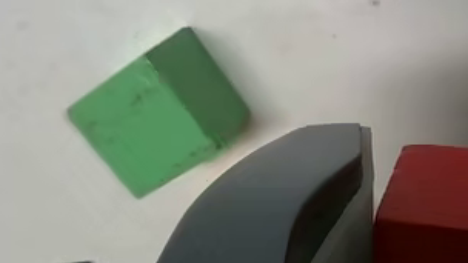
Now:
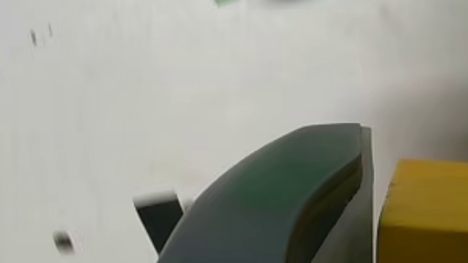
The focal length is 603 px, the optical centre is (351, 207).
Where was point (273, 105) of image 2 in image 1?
[167, 203]
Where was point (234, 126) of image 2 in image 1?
[138, 216]
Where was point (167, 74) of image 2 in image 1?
[83, 176]
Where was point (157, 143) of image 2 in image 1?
[77, 224]
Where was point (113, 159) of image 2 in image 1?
[40, 233]
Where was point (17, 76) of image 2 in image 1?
out of view
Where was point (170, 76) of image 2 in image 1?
[85, 177]
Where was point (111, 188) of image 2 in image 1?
[40, 254]
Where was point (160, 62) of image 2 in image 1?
[78, 167]
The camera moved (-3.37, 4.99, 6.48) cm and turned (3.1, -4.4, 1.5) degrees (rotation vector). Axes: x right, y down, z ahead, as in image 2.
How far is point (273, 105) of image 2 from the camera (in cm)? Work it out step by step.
In image 1: (167, 203)
Lens distortion: small
Without the rotation = (167, 203) rotated by (-3.1, 4.4, -1.5) degrees = (217, 240)
Parallax in y = 240 − 105 = 135 px
Pixels from centre = 240 − 207 = 33 px
Depth = (focal length × move down − pixels from centre × move ahead) ÷ parallax = (603 × 4.99 − 33 × 6.48) ÷ 135 = (3008.97 − 213.84) ÷ 135 = 2795.13 ÷ 135 = 20.7 cm
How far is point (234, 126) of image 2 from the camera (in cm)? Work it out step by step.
In image 1: (138, 216)
Lens distortion: small
Without the rotation = (138, 216) rotated by (-3.1, 4.4, -1.5) degrees = (189, 253)
Parallax in y = 253 − 126 = 127 px
Pixels from centre = 253 − 207 = 46 px
Depth = (focal length × move down − pixels from centre × move ahead) ÷ parallax = (603 × 4.99 − 46 × 6.48) ÷ 127 = (3008.97 − 298.08) ÷ 127 = 2710.89 ÷ 127 = 21.3 cm
